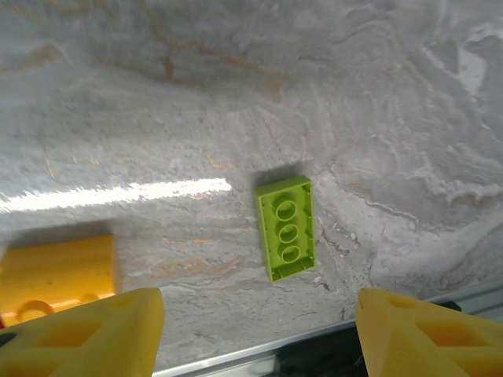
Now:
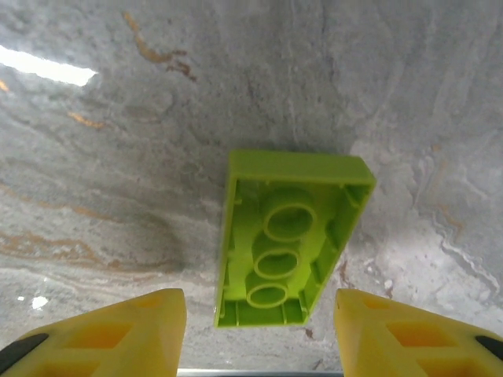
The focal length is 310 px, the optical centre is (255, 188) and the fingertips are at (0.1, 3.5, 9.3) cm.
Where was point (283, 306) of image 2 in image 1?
[301, 261]
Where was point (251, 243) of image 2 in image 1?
[274, 227]
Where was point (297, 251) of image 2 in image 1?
[295, 224]
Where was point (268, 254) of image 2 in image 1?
[283, 230]
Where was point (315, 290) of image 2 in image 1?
[311, 242]
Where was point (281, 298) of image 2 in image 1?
[298, 253]
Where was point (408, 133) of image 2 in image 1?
[319, 159]
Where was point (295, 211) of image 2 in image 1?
[287, 205]
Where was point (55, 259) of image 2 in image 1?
[185, 273]
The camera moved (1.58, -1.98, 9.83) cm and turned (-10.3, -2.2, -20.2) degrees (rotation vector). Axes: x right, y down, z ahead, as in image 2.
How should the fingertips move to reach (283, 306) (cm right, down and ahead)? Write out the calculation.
Match in image 1: (301, 261)
Lens distortion: small
With the camera's turn undone = (301, 261) rotated by (10.3, 2.2, 20.2) degrees = (294, 218)
Parallax in y = 218 − 306 = -88 px
Pixels from centre = 218 − 188 = 30 px
Depth = (focal length × move down − pixels from centre × move ahead) / parallax = (310 × (-1.98) − 30 × 9.83) / (-88) = (-613.8 − 294.9) / (-88) = -908.7 / (-88) = 10.3 cm
Right of the camera = (x − centre x) × depth / focal length = (283 − 255) × 10.3 / 310 = 0.9 cm
Down from the camera = (y − centre y) × depth / focal length = (306 − 188) × 10.3 / 310 = 3.9 cm
From the fingertips = (right, down, depth) − fingertips = (0.9, 3.9, 10.3) − (0.1, 3.5, 9.3) = (0.8, 0.4, 1.0) cm
Between the fingers? maybe
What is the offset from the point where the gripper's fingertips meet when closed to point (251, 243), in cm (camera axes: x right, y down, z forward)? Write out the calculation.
Match in image 1: (274, 227)
Lens distortion: small
With the camera's turn undone = (274, 227) rotated by (10.3, 2.2, 20.2) degrees = (281, 178)
Parallax in y = 178 − 243 = -65 px
Pixels from centre = 178 − 188 = -10 px
Depth = (focal length × move down − pixels from centre × move ahead) / parallax = (310 × (-1.98) − (-10) × 9.83) / (-65) = (-613.8 − (-98.3)) / (-65) = -515.5 / (-65) = 7.9 cm
Right of the camera = (x − centre x) × depth / focal length = (251 − 255) × 7.9 / 310 = -0.1 cm
Down from the camera = (y − centre y) × depth / focal length = (243 − 188) × 7.9 / 310 = 1.4 cm
From the fingertips = (right, down, depth) − fingertips = (-0.1, 1.4, 7.9) − (0.1, 3.5, 9.3) = (-0.2, -2.1, -1.4) cm
Between the fingers? no
